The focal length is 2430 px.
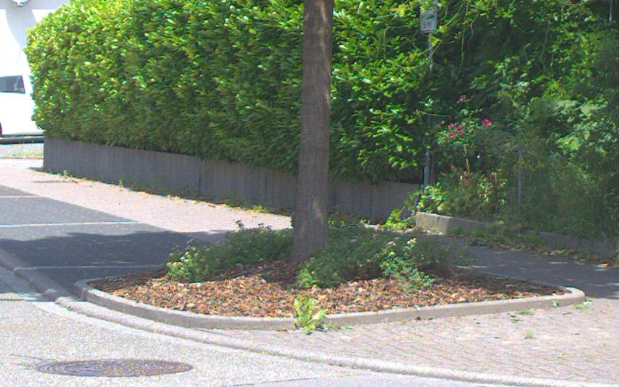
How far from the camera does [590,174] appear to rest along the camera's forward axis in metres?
20.6

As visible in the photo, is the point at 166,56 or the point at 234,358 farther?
the point at 166,56

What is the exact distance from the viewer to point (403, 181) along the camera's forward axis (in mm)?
24382

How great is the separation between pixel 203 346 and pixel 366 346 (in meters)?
0.90

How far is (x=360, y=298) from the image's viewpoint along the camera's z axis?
48.5 ft

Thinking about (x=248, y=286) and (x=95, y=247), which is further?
(x=95, y=247)

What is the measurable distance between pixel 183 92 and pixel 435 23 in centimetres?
645

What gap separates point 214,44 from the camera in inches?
1094

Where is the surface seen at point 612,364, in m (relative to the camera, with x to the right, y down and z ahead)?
(1.59, 0.89, 12.81)

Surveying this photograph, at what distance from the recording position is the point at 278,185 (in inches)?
1109

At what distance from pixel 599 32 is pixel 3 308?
816 centimetres

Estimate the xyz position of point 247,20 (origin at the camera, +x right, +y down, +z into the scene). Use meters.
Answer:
(-0.68, -1.87, 26.47)

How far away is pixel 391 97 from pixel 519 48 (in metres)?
1.61

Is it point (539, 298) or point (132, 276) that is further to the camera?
point (132, 276)

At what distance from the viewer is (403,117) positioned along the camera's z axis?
920 inches

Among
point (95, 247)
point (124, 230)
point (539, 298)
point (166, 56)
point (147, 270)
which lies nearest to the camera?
point (539, 298)

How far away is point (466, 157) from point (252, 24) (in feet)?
13.5

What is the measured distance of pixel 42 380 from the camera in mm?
11853

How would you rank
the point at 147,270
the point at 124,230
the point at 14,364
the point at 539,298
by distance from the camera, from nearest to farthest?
the point at 14,364 < the point at 539,298 < the point at 147,270 < the point at 124,230

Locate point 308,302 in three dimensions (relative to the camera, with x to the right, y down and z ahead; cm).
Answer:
(-1, 65, 1470)

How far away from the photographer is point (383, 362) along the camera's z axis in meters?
12.7

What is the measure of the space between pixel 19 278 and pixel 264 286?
297 centimetres

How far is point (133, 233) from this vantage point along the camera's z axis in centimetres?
2214
